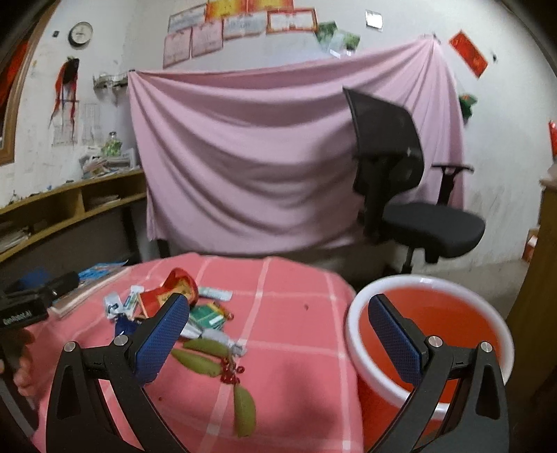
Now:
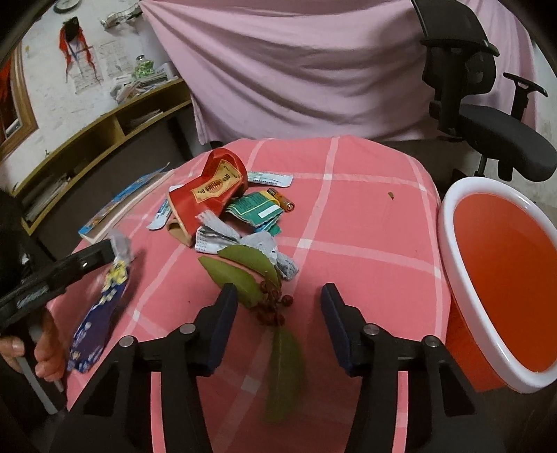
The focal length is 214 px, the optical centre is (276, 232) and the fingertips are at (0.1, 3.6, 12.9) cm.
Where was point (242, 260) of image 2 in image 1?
[202, 348]
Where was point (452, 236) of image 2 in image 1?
[355, 329]
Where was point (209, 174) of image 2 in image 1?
[170, 287]
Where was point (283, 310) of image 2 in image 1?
[238, 375]
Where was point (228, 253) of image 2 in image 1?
[192, 345]
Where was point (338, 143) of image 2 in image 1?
[268, 266]
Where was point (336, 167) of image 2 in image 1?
[265, 286]
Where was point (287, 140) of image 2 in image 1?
[228, 260]
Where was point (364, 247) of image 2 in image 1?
[284, 344]
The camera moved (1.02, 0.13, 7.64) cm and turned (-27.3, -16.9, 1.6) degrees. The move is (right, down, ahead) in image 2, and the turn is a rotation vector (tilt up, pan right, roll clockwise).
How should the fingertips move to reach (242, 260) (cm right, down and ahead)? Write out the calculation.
Same point in image 1: (202, 348)
Lens distortion: too large to triangulate
Depth ≈ 13.9 cm
Right of the camera = (x − centre x) × depth ÷ focal length = (242 − 276) × 13.9 ÷ 214 = -2.2 cm
Down from the camera = (y − centre y) × depth ÷ focal length = (260 − 232) × 13.9 ÷ 214 = 1.8 cm
Offset = (right, down, depth) − fingertips = (-2.2, 1.8, 13.9) − (0.1, 3.6, 12.9) = (-2.3, -1.8, 1.0) cm
Between the fingers? maybe
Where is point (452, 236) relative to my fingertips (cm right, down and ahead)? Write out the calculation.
Same point in image 1: (355, 329)
Lens distortion: too large to triangulate
Depth ≈ 13.7 cm
Right of the camera ≈ 15.0 cm
Down from the camera ≈ 0.3 cm
Offset = (right, down, depth) − fingertips = (15.0, 0.3, 13.7) − (0.1, 3.6, 12.9) = (14.9, -3.3, 0.8) cm
Between the fingers? no
